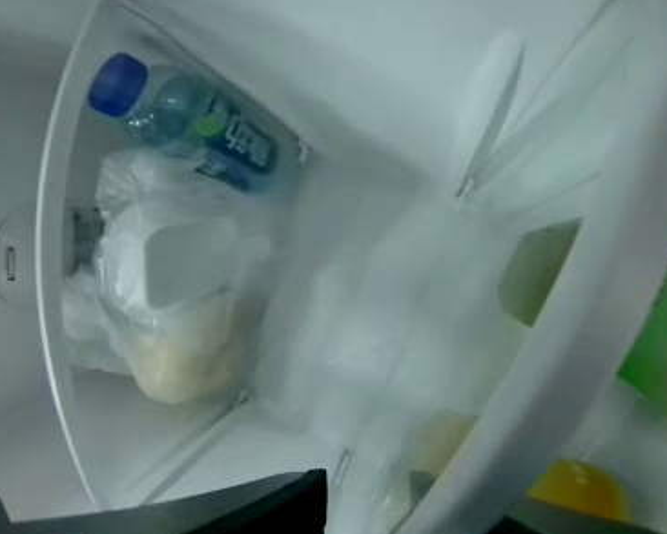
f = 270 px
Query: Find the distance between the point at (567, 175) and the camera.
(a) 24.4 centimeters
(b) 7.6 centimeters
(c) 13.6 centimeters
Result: (c)
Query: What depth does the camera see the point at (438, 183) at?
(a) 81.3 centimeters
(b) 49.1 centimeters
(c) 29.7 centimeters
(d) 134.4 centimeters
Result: (c)
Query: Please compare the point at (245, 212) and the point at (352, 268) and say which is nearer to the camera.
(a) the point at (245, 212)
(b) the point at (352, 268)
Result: (a)
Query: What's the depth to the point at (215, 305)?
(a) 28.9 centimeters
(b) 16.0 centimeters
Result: (a)
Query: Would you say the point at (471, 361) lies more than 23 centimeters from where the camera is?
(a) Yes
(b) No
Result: (a)
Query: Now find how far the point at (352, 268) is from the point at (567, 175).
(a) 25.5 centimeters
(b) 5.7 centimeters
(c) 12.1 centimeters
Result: (a)
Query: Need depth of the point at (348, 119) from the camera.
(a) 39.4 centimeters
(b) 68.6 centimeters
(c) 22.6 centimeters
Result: (c)
